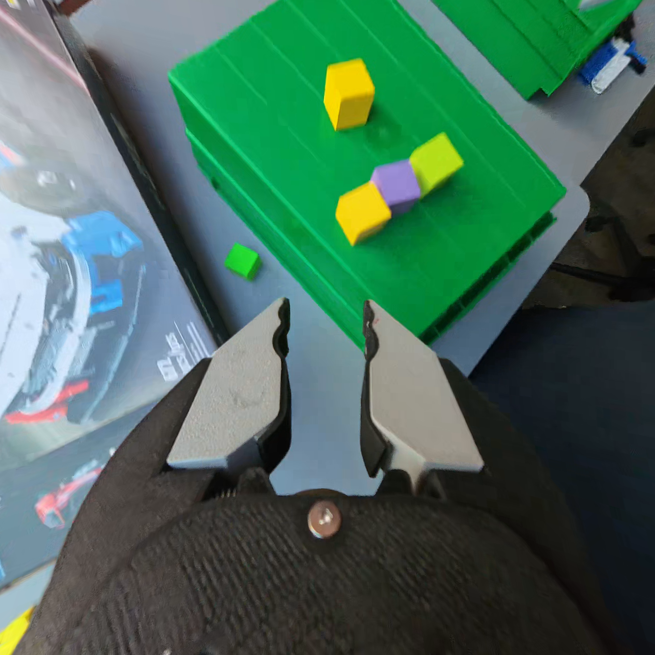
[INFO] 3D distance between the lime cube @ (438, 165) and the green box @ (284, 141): 11cm.
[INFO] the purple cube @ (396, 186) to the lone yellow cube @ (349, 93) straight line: 7cm.
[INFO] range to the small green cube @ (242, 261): 27cm.
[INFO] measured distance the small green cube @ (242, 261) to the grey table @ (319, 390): 15cm.
